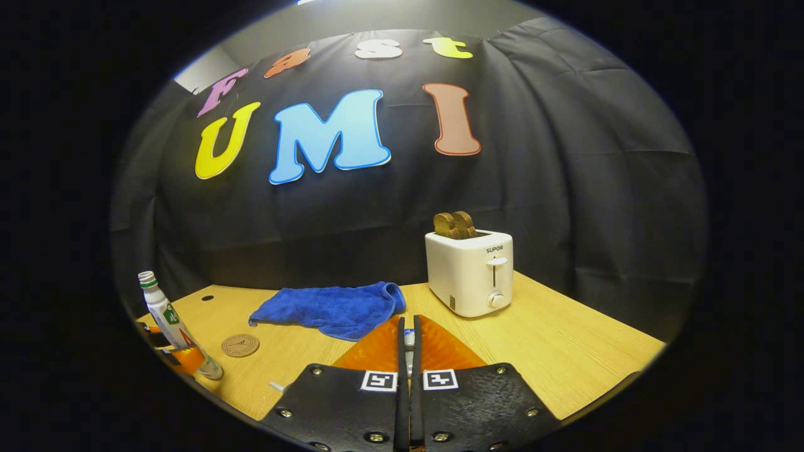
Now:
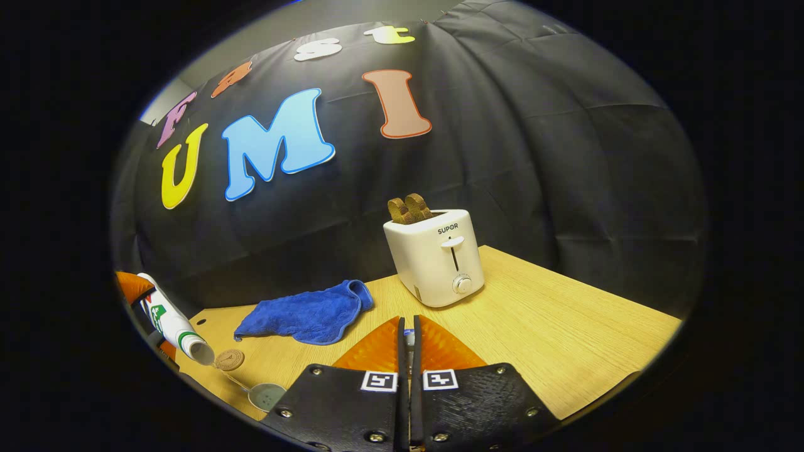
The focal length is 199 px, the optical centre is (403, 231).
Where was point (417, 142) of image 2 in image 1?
[465, 161]
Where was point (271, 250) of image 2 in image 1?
[306, 241]
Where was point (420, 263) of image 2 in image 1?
[464, 276]
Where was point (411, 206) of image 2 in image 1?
[458, 223]
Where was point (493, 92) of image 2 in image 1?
[541, 124]
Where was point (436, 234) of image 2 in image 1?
[484, 252]
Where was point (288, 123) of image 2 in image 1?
[347, 120]
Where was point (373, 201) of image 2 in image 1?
[416, 210]
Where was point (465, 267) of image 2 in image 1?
[501, 285]
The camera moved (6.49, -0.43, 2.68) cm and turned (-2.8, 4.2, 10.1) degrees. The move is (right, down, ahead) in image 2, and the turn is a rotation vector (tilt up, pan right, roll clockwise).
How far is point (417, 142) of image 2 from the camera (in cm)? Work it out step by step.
Same point in image 1: (465, 161)
Lens distortion: too large to triangulate
Estimated depth: about 53.6 cm
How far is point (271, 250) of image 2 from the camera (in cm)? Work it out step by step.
Same point in image 1: (306, 241)
Lens distortion: too large to triangulate
Estimated depth: about 46.6 cm
